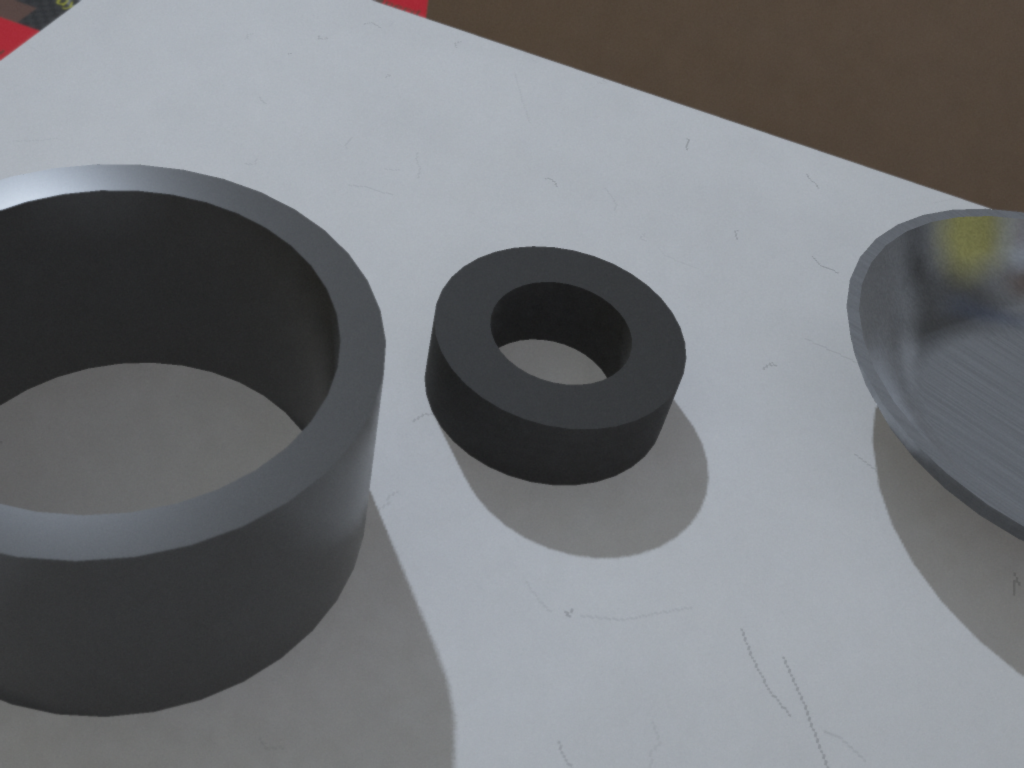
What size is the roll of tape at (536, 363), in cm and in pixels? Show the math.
Real size ≈ 5.4 cm
Endpoints: (429, 345), (677, 387)
Size in the image = sqrt((677 - 429)^2 + (387 - 345)^2) = 252 px
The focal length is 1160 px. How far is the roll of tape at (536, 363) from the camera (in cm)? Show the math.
Depth = focal length * real size / size in the image = 1160 * 5.4 / 252 = 24.9 cm
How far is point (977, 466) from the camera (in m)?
0.271
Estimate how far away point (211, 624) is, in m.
0.189
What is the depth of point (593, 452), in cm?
24.5
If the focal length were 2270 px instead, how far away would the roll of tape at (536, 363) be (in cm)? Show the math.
Depth = focal length * real size / size in the image = 2270 * 5.4 / 252 = 48.6 cm
